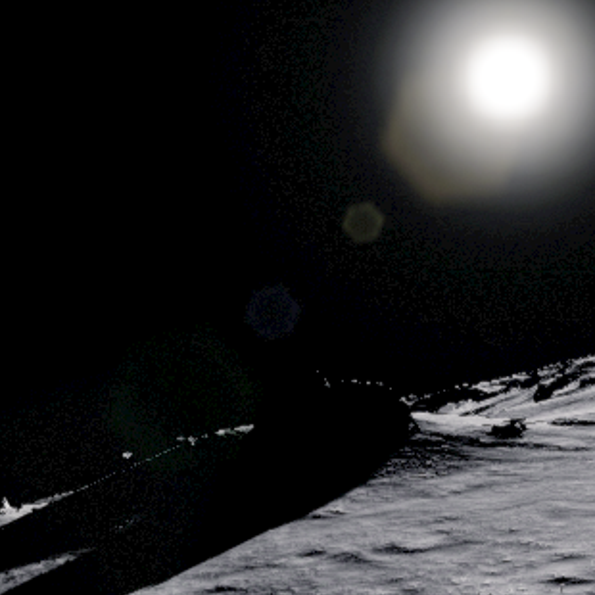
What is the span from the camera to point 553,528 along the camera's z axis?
10493 mm

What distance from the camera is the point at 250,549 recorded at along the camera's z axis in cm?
1342

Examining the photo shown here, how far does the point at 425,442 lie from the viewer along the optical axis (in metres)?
23.5

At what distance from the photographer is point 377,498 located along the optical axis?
1668 cm

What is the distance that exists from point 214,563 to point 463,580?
6.10m

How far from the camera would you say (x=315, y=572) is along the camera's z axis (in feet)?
34.5

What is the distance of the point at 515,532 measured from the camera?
35.1 ft

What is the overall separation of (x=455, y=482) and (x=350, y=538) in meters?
5.40

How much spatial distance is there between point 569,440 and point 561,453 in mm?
3167

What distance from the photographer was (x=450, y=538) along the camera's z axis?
11141mm

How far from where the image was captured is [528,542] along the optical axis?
32.7 feet

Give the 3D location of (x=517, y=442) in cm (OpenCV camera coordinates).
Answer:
(802, 522, 2217)

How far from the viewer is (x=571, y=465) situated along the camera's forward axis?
661 inches

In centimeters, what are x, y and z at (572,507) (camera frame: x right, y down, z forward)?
(529, 400, 1172)

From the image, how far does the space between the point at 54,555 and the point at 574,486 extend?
14.6 metres

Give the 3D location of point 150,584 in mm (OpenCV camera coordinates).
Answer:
(-2811, 5588, 12503)
